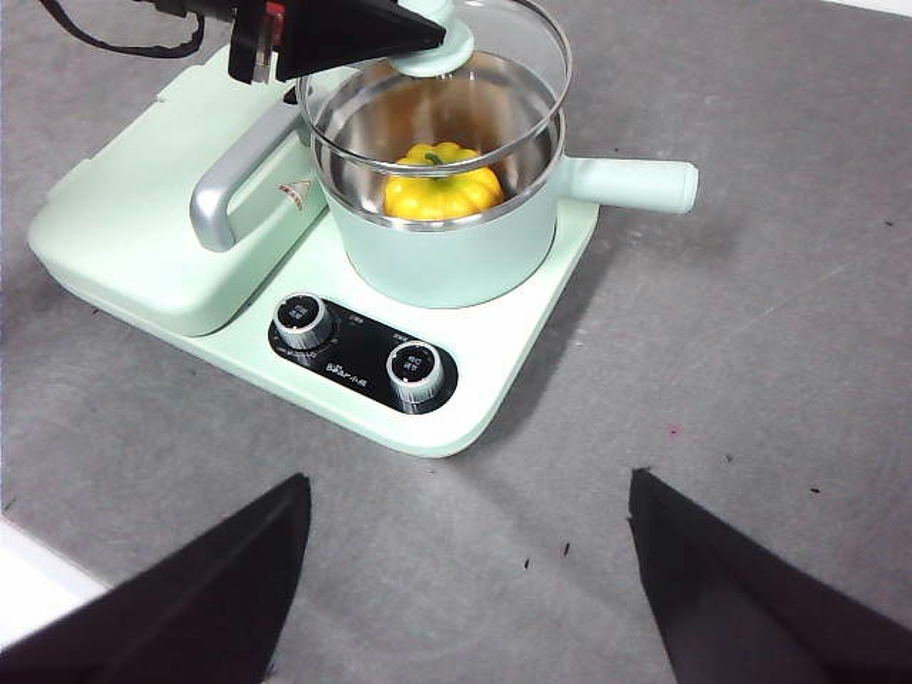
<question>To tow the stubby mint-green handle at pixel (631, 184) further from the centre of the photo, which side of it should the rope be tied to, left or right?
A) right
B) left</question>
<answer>A</answer>
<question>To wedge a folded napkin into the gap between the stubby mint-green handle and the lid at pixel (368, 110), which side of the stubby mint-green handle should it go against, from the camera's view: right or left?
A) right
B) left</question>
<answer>B</answer>
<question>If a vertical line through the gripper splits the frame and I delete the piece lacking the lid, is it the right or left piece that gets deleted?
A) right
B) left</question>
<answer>A</answer>
